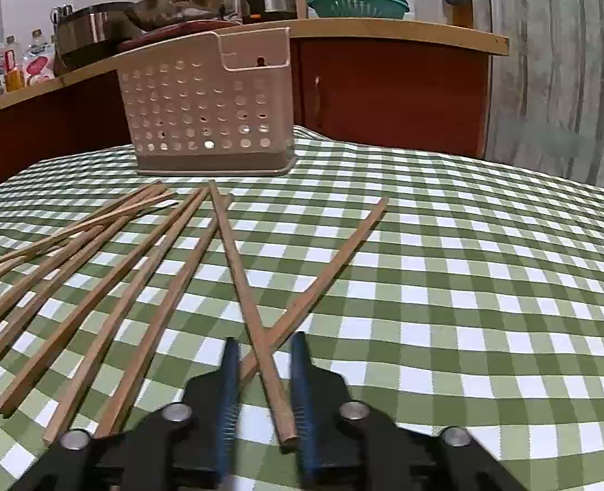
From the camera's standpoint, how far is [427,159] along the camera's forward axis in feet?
1.174

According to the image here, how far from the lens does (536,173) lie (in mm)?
342

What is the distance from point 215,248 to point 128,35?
3.617 ft

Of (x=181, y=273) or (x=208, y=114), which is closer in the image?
(x=181, y=273)

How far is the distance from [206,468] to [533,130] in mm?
1576

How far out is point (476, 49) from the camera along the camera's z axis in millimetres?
474

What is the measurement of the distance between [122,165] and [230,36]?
22.2cm

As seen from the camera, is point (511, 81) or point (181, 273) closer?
point (181, 273)

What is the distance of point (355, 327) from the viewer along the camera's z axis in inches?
5.96

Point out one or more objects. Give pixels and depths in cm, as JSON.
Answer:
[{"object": "holder", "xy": [208, 105], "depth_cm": 28.9}]

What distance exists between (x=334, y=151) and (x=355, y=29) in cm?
33.0

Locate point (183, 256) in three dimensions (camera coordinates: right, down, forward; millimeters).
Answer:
(-75, 7, 205)

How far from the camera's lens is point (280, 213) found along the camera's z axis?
9.83 inches

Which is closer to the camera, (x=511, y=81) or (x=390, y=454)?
(x=390, y=454)

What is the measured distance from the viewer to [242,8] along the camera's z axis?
27.34 inches

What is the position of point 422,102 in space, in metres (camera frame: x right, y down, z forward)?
(0.237, -0.274, 0.581)

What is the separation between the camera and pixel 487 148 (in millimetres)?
1255

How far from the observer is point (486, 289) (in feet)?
0.560
